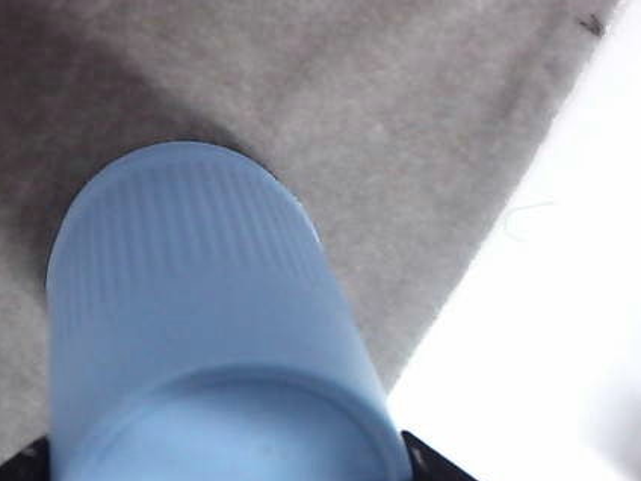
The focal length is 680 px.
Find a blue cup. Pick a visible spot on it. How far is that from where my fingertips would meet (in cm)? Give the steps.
Where the fingertips would meet: at (231, 456), depth ~ 12.3 cm
Blue cup: at (233, 465), depth ~ 10.3 cm
Forward = object depth - fingertip depth = 10.3 - 12.3 = -2.0 cm
Right of the fingertips ~ 0.0 cm
Down from the fingertips ~ -0.3 cm
Total distance = sqrt(forward**2 + right**2 + down**2) = sqrt((-2.0)**2 + 0.0**2 + (-0.3)**2) = 2.0 cm
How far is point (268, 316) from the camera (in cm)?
11.0
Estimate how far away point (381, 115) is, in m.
0.218
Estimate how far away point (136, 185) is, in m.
0.167
